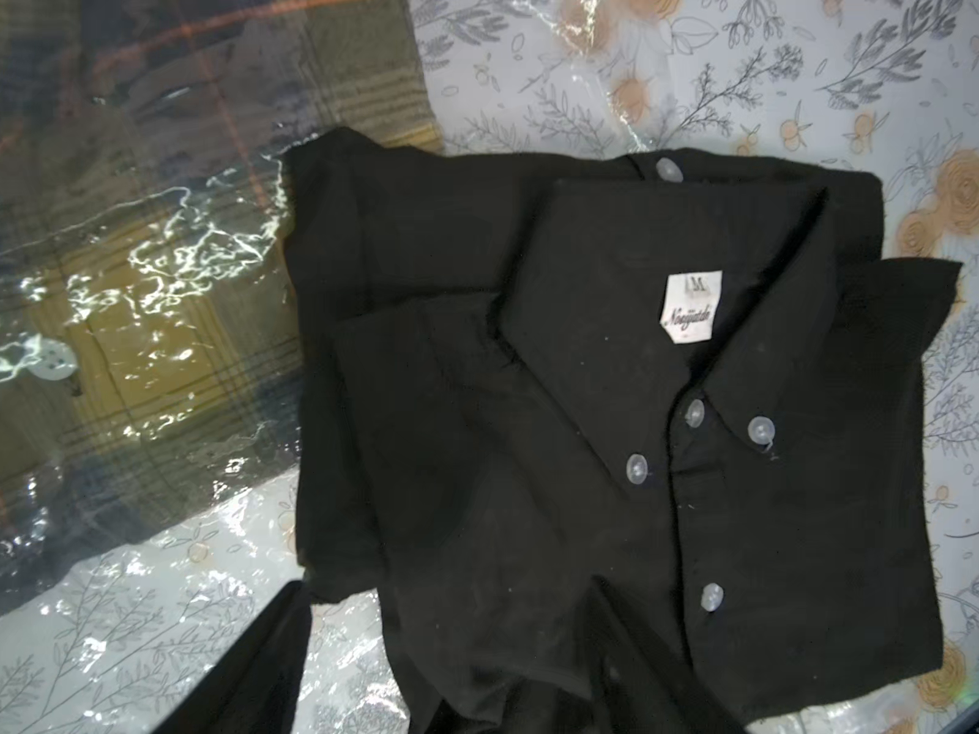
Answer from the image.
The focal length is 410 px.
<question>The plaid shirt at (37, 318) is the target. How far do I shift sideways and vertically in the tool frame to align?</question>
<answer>12 cm left, 4 cm up</answer>
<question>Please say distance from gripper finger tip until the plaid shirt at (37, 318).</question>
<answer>14 cm</answer>
